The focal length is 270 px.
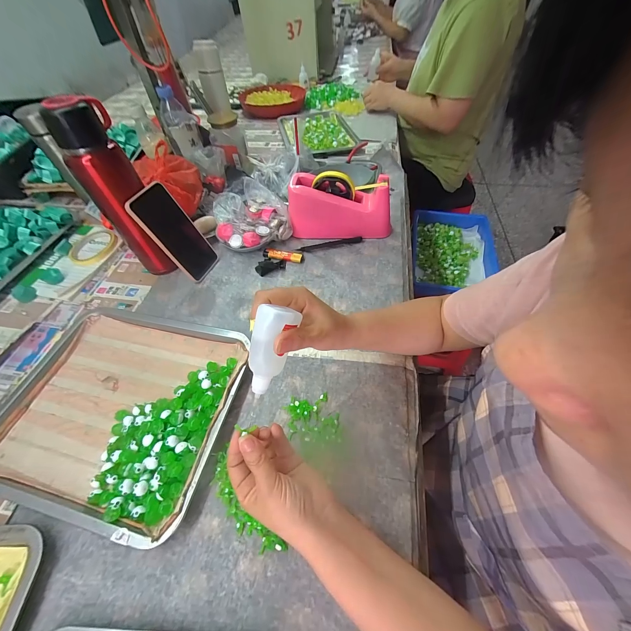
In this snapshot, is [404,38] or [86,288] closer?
[86,288]

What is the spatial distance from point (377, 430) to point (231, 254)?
416mm

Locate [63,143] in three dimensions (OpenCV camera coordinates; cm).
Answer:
(-32.4, -22.2, 35.1)

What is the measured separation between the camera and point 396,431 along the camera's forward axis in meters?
0.343

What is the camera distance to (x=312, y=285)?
492 mm

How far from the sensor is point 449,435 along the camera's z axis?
437 mm

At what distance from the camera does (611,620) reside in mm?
162

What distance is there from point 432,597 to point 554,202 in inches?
86.93

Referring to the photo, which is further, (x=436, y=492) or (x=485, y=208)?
(x=485, y=208)

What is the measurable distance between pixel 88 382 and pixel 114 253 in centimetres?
29.2

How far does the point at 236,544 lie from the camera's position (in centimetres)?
29.1

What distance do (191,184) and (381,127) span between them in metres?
0.658

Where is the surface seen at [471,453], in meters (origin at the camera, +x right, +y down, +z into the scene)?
(0.162, 0.144, 0.283)

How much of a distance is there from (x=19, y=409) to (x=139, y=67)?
2.368 feet

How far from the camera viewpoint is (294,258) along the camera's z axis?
1.726ft

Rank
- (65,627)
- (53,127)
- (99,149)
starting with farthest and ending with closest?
1. (99,149)
2. (53,127)
3. (65,627)

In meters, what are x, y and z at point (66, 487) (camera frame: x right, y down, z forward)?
(-0.299, 0.206, 0.328)

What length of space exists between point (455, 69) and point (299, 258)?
74.5 centimetres

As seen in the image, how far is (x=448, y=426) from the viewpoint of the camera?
0.444 metres

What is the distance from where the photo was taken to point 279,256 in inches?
20.99

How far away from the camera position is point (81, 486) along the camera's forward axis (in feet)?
1.074

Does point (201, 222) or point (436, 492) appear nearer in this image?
point (436, 492)

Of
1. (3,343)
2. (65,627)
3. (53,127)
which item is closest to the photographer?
(65,627)
